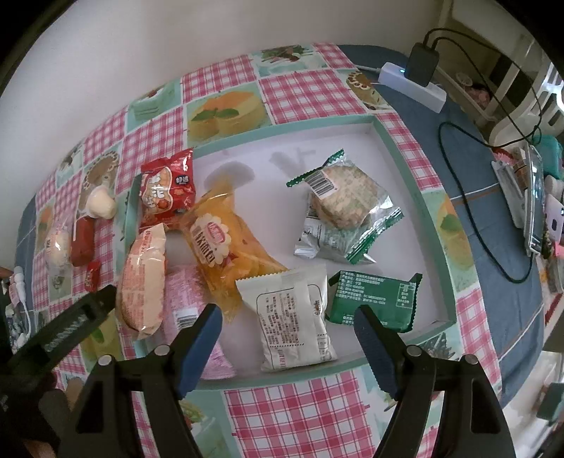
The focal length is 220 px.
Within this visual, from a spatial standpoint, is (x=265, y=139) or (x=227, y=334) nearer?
(x=227, y=334)

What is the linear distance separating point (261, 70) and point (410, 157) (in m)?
0.263

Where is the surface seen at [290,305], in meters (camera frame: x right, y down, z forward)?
(0.003, 0.040, 0.150)

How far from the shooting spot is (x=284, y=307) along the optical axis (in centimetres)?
15.0

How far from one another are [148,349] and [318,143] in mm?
286

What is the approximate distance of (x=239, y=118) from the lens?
0.245 metres

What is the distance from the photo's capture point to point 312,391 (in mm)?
162

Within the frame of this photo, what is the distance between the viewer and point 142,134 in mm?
256

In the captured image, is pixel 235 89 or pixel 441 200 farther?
pixel 235 89

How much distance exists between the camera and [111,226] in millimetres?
225

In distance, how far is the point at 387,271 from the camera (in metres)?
0.182

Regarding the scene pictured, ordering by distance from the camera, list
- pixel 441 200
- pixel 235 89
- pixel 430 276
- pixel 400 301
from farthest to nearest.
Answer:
pixel 235 89
pixel 441 200
pixel 430 276
pixel 400 301

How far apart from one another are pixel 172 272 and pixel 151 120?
0.276m

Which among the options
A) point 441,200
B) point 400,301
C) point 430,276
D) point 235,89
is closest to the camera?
point 400,301

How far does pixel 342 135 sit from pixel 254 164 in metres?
0.105

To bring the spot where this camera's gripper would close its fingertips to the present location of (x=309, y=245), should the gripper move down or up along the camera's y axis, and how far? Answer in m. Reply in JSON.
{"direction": "up", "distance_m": 0.039}

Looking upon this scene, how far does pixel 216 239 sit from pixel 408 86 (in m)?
0.353

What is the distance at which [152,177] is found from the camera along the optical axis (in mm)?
178

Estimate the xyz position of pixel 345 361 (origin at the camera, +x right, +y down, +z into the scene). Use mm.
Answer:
(49, 92, 156)

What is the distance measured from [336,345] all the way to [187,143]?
0.292 meters

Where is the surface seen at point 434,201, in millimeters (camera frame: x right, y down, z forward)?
(166, -53, 197)

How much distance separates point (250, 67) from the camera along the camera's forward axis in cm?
26.1

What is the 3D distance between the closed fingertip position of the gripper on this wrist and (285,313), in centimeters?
2.3

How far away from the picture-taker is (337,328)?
0.572ft

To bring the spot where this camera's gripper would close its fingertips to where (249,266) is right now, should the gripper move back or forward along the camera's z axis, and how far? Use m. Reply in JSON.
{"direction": "forward", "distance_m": 0.026}

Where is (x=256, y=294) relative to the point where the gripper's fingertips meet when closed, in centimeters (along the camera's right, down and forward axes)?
(-2.2, -0.3, 2.6)
